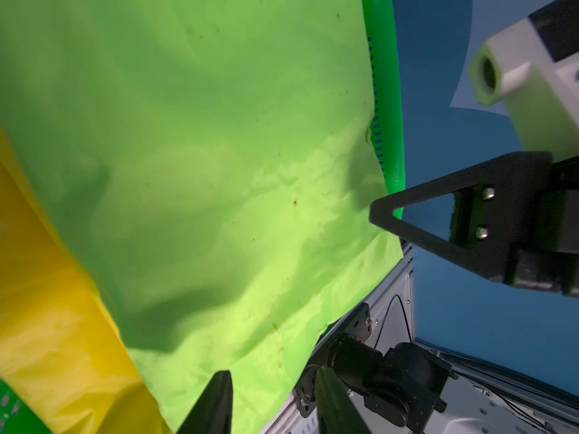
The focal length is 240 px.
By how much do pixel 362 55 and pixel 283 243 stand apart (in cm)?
12.9

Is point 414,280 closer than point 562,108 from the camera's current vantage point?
No

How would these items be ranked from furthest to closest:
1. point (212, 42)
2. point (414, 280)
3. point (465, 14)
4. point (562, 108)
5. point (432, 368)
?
point (414, 280)
point (465, 14)
point (432, 368)
point (562, 108)
point (212, 42)

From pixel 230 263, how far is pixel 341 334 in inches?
13.08

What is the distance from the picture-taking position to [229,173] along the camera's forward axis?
10.3 cm

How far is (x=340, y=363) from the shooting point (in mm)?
361

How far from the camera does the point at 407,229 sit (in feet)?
0.525

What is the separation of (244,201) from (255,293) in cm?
4.6

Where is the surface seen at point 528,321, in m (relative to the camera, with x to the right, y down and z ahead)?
(0.480, 0.197, 0.510)

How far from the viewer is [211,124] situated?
9.6 centimetres

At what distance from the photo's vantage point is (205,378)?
0.116m

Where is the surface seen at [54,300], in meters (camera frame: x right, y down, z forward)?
(-0.110, 0.036, 0.107)

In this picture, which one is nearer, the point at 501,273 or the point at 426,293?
the point at 501,273

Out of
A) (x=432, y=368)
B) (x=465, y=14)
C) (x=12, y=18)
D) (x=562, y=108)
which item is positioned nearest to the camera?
(x=12, y=18)

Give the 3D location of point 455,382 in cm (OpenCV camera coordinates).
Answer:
(19.9, 18.8, 29.9)

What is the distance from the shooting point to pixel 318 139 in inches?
5.46

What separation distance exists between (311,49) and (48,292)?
0.169 meters

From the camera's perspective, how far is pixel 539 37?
137 millimetres

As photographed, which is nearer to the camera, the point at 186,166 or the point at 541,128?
the point at 186,166

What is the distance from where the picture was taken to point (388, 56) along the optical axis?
9.23 inches

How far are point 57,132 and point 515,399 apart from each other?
2.772 feet

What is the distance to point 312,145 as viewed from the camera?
0.444 ft

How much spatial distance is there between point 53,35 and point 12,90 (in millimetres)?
18
